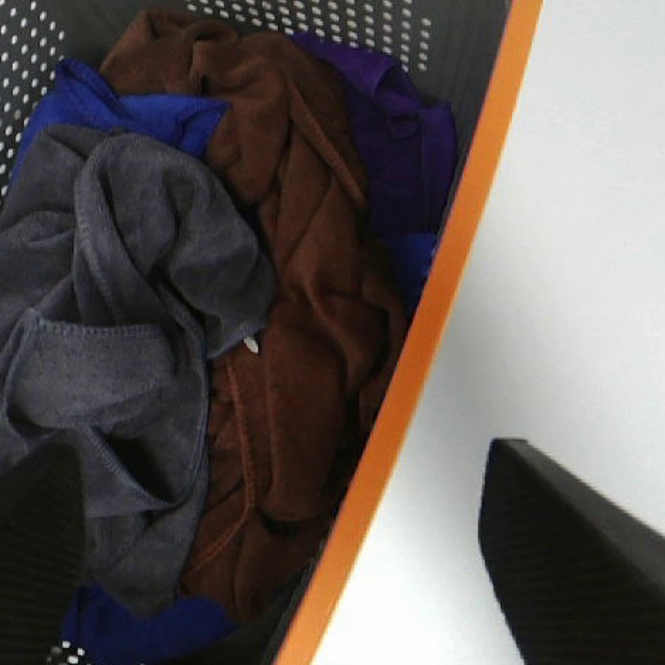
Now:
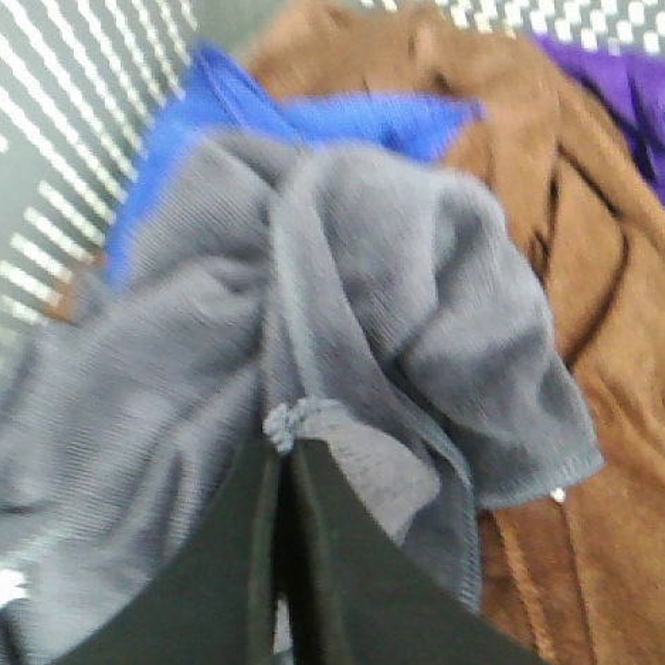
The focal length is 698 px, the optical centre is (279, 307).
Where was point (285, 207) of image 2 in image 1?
[80, 178]
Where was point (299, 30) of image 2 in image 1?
[135, 41]
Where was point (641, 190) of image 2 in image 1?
[333, 154]
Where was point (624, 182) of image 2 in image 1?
[324, 149]
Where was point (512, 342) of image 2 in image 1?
[228, 256]
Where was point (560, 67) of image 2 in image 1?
[314, 61]
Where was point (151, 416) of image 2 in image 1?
[12, 308]
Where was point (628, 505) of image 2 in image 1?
[302, 356]
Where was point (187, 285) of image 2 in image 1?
[23, 228]
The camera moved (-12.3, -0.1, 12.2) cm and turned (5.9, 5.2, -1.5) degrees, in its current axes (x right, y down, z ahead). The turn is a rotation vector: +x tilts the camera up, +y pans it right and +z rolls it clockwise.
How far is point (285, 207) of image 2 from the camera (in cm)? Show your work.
Same point in image 1: (80, 178)
Lens distortion: small
With the camera's turn undone = (80, 178) rotated by (-5.9, -5.2, 1.5) degrees = (15, 242)
Shift in x = 15 - 285 = -270 px
Pixels from centre = 15 - 279 = -264 px
Depth = (focal length · move right - pixels from centre · move ahead) / shift = (698 · (-12.3) - (-264) · 12.2) / (-270) = (-8585.4 - (-3220.8)) / (-270) = -5364.6 / (-270) = 19.9 cm
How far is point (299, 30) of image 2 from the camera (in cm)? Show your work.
Same point in image 1: (135, 41)
Lens distortion: small
With the camera's turn undone = (135, 41) rotated by (-5.9, -5.2, 1.5) degrees = (80, 111)
Shift in x = 80 - 299 = -219 px
Pixels from centre = 80 - 279 = -199 px
Depth = (focal length · move right - pixels from centre · move ahead) / shift = (698 · (-12.3) - (-199) · 12.2) / (-219) = (-8585.4 - (-2427.8)) / (-219) = -6157.6 / (-219) = 28.1 cm
